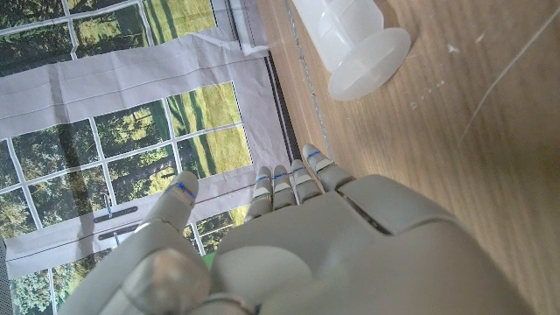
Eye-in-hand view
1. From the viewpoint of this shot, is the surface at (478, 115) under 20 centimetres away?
Yes
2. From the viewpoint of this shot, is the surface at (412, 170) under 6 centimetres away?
No
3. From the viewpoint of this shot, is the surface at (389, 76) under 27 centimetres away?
Yes
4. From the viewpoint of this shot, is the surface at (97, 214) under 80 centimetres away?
Yes
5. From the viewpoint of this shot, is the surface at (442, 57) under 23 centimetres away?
Yes
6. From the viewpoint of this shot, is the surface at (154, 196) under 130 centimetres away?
Yes
